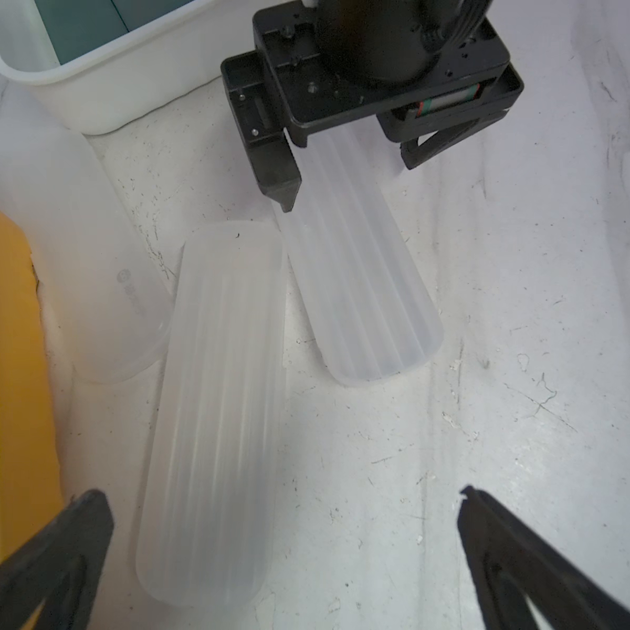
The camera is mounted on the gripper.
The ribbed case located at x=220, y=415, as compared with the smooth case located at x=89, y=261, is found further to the right in the image.
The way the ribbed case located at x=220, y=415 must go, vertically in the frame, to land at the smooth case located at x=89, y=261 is up.
